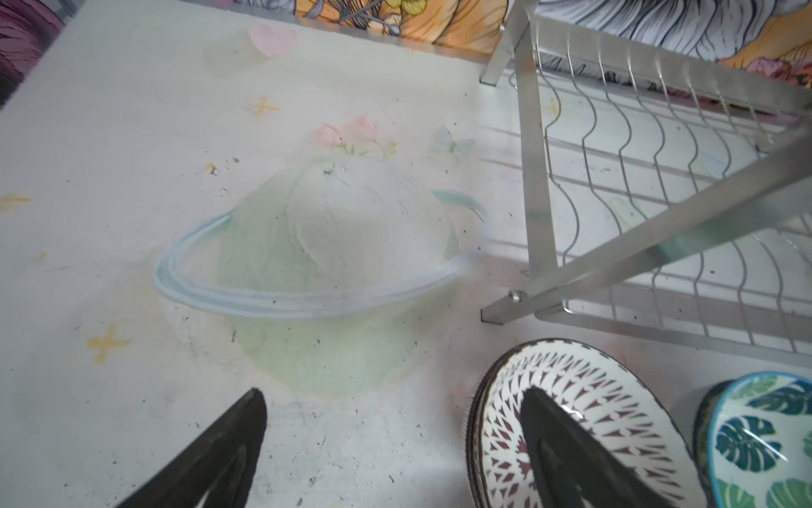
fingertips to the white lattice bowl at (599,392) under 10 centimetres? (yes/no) No
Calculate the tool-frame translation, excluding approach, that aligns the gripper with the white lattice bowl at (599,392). Right by 13.4 centimetres, down by 7.5 centimetres
